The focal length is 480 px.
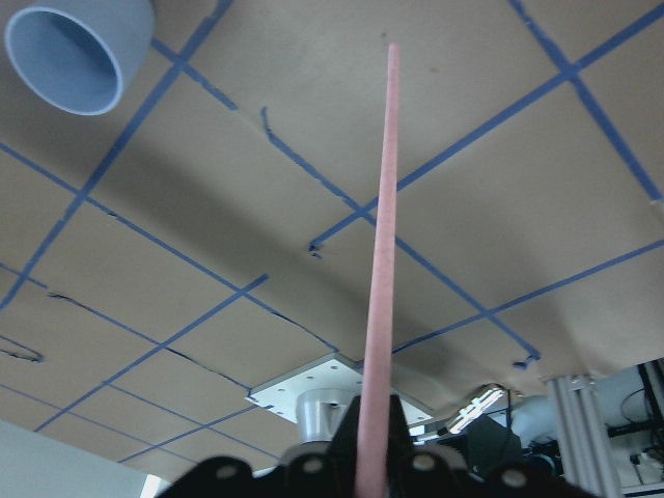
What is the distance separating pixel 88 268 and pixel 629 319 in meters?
0.74

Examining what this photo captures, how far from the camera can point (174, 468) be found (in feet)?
4.31

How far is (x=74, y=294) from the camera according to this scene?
0.74 m

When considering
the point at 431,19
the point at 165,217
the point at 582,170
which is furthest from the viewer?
the point at 165,217

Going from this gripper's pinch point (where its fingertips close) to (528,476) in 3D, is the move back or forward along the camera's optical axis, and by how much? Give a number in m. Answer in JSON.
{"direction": "back", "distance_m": 0.056}

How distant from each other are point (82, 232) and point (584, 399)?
2.474 ft

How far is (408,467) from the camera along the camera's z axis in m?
0.11

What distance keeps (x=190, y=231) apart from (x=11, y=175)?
21.4 cm

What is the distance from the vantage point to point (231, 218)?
0.58m

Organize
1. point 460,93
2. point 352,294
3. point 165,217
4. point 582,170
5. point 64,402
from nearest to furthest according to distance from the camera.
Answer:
point 460,93 → point 582,170 → point 165,217 → point 352,294 → point 64,402

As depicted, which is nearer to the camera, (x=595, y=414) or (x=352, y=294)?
(x=352, y=294)

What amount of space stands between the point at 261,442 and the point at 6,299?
23.92 inches

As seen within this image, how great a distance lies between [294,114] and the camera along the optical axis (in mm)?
466

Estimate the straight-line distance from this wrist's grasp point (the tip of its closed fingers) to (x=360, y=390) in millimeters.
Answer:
704

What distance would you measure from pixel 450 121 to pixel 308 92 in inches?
5.34

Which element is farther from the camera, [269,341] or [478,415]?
[478,415]

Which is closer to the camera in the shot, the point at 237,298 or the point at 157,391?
the point at 237,298

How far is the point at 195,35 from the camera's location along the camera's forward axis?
1.374ft

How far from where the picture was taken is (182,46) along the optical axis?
42.7 centimetres

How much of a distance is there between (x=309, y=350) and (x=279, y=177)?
13.98 inches

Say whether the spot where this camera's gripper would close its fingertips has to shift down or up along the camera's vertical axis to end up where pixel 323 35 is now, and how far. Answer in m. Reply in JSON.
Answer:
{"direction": "up", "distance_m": 0.238}

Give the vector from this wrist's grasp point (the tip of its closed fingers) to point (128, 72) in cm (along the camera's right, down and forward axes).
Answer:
(-16.1, -18.6, 18.9)

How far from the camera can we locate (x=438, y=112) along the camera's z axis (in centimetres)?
44.8

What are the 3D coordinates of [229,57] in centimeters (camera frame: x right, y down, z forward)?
(-9.3, -17.1, 43.0)

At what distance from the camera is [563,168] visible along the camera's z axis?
0.48 metres

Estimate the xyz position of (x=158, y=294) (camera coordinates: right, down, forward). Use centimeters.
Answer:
(-26.0, 6.7, 71.4)

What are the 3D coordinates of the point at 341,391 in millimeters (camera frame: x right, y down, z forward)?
(13, 251, 849)
